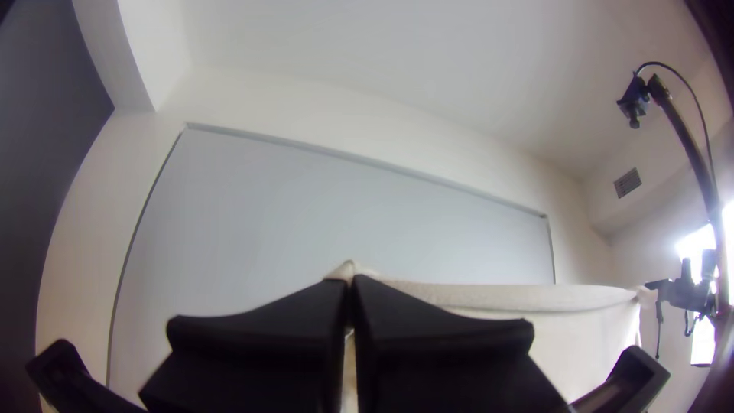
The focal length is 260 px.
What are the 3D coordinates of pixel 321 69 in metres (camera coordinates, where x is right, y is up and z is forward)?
(-0.127, 0.664, 1.108)

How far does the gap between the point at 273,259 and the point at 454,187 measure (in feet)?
2.572

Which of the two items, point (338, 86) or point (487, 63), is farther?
point (338, 86)

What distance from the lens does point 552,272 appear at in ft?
3.269

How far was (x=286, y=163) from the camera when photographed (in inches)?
37.79

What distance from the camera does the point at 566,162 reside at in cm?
126.5

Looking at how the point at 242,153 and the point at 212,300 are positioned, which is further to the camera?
the point at 242,153

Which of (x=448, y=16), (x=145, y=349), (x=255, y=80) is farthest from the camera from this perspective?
(x=255, y=80)

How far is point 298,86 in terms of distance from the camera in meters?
1.137

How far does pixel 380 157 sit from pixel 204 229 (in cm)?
72.3

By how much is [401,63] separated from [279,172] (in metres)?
0.710

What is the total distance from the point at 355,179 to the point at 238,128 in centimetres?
53.0

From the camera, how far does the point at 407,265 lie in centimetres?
88.6

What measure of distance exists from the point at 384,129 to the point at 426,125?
23.3 cm

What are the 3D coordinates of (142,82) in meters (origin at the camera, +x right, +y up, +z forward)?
(-0.931, 0.585, 0.809)

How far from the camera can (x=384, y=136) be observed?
110.6 cm

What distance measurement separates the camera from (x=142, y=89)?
2.777ft

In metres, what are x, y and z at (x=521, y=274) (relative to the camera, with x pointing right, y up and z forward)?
(0.756, -0.278, 0.956)

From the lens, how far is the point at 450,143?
117.2cm

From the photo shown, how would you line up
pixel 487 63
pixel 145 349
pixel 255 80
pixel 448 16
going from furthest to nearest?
pixel 255 80, pixel 487 63, pixel 448 16, pixel 145 349

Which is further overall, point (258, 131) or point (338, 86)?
point (338, 86)

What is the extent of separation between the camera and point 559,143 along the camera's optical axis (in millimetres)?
1165

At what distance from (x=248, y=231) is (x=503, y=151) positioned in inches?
51.50
